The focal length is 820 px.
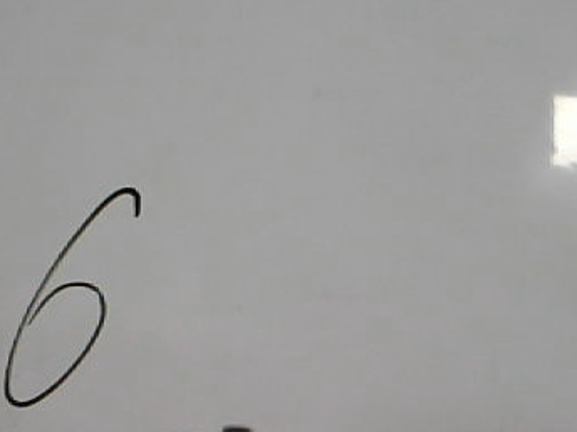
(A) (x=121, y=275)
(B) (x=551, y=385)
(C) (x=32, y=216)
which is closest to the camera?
(B) (x=551, y=385)

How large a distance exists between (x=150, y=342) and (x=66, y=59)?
15.1cm

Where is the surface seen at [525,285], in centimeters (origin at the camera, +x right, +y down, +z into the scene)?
(7.0, 2.1, 25.0)

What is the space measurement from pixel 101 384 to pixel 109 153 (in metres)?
0.099

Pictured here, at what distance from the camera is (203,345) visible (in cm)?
28.5

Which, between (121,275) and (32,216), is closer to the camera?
(121,275)

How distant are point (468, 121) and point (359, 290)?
0.066 meters

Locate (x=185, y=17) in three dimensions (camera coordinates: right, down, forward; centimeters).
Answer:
(-4.4, -8.4, 35.2)

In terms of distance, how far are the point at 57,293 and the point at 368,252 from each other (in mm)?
129

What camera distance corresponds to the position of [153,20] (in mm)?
360

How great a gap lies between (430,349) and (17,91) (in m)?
0.233

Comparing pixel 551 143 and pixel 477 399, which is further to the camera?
pixel 551 143

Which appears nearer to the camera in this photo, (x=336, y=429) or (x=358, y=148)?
(x=336, y=429)

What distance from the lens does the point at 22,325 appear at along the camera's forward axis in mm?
322

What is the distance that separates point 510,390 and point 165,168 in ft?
0.512

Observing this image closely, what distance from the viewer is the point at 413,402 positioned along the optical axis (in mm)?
249

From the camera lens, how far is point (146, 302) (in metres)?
0.301

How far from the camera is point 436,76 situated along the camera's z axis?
0.291 meters

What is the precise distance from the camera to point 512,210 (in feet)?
0.856

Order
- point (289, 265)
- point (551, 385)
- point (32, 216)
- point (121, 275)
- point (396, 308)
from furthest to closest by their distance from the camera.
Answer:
1. point (32, 216)
2. point (121, 275)
3. point (289, 265)
4. point (396, 308)
5. point (551, 385)

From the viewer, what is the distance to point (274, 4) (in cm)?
33.5

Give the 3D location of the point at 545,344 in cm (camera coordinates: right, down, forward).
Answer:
(7.3, 3.7, 24.1)

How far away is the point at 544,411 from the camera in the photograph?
0.234 m
